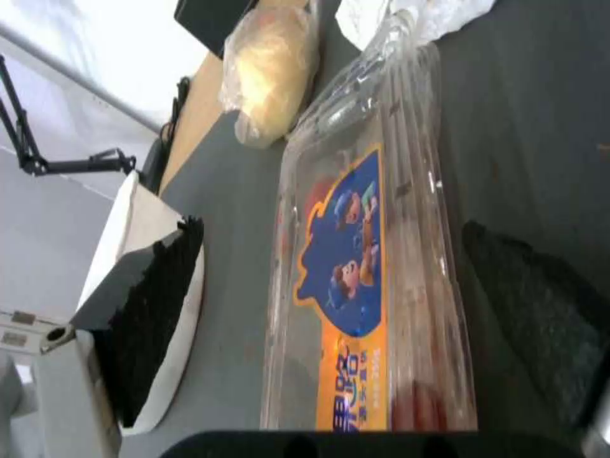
Between the surface at (x=462, y=411) and the surface at (x=114, y=54), the one that lies farther from the camera is the surface at (x=114, y=54).
Between the surface at (x=527, y=274) and the surface at (x=495, y=382), the one that lies farther from the camera is the surface at (x=495, y=382).
Between the surface at (x=237, y=329) and the surface at (x=586, y=250), the one that lies farther from the camera is the surface at (x=237, y=329).
The photo places the surface at (x=28, y=242) at a depth of 93 centimetres.
Going straight from the surface at (x=462, y=411) to the surface at (x=586, y=250) covers 6 centimetres.
The straight-line distance between the surface at (x=495, y=382) and the surface at (x=28, y=242) is 122 centimetres.
